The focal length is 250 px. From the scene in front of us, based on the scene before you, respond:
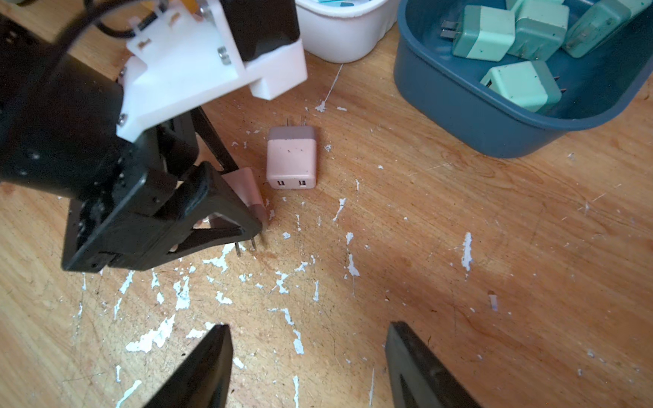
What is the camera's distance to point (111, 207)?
101 mm

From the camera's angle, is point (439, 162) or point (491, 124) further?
point (439, 162)

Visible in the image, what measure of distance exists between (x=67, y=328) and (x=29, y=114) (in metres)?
0.183

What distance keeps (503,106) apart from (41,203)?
0.386 m

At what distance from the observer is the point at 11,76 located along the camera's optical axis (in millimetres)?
79

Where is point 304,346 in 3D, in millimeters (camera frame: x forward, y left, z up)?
(185, 17, -95)

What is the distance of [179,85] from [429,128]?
21.3 centimetres

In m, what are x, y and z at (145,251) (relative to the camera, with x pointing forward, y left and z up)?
(0.122, 0.091, -0.022)

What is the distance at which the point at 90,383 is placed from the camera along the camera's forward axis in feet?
0.574

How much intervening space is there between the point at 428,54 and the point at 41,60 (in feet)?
0.699

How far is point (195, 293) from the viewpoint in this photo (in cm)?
19.5

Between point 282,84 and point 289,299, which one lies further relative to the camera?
point 289,299

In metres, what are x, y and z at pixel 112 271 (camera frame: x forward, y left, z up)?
(0.199, 0.177, -0.052)

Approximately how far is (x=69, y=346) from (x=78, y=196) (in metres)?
0.153

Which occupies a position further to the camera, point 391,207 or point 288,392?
point 391,207

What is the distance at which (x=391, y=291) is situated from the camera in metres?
0.198

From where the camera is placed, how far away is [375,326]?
19.1 cm

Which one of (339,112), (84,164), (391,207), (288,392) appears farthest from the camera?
(339,112)

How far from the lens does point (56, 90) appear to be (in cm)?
8.8

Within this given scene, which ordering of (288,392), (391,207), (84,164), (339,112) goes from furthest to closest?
(339,112)
(391,207)
(288,392)
(84,164)

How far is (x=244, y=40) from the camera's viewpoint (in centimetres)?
9.9

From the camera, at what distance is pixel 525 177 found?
22.8cm

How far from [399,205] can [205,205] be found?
0.507 ft
